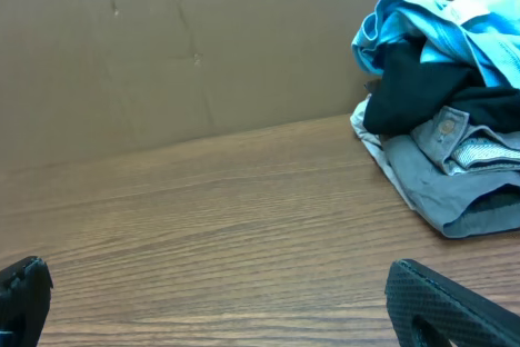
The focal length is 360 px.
The light blue shirt near column 488, row 19 would linger in the frame longest under a pan in which direction, left or right?
right

In a left-to-right scan of the image, is the grey garment near column 467, row 187 met before or after the midpoint?
after

